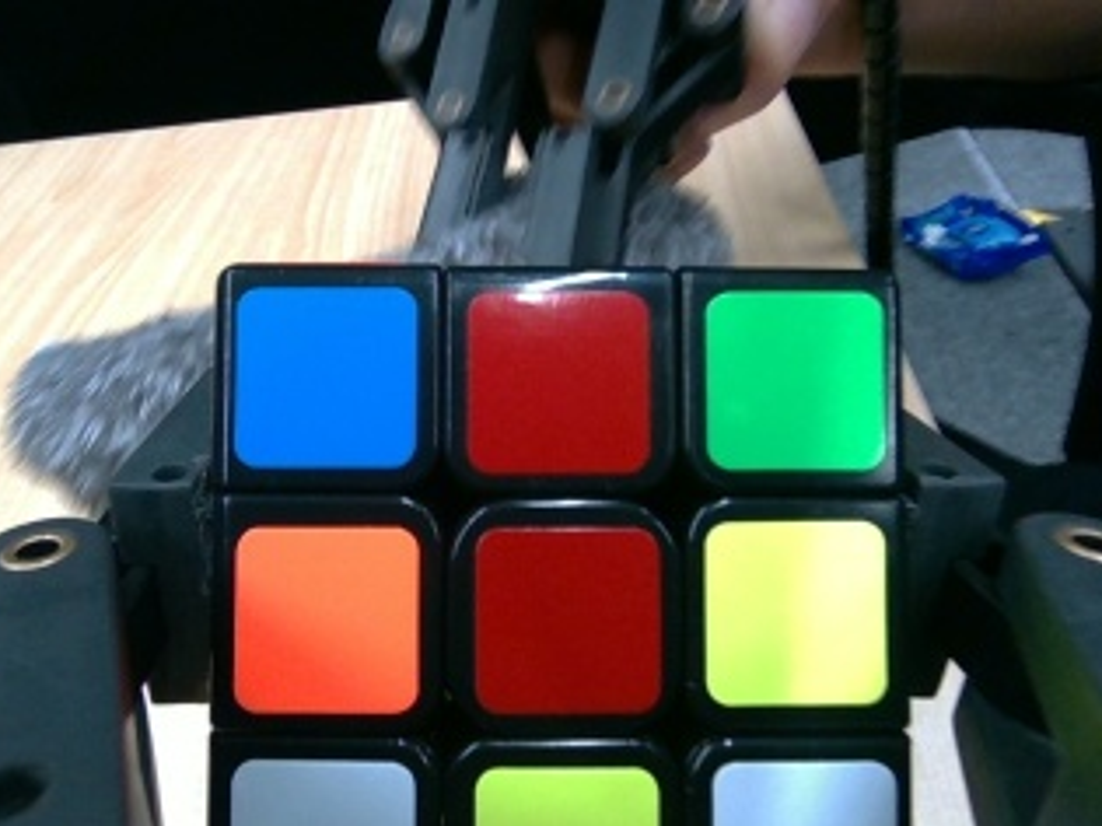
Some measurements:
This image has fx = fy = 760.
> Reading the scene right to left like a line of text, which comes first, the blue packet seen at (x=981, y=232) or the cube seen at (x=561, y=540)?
the blue packet
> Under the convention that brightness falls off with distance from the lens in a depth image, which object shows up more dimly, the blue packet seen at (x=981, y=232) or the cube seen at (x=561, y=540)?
the blue packet
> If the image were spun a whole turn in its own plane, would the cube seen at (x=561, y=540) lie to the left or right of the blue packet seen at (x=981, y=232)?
left
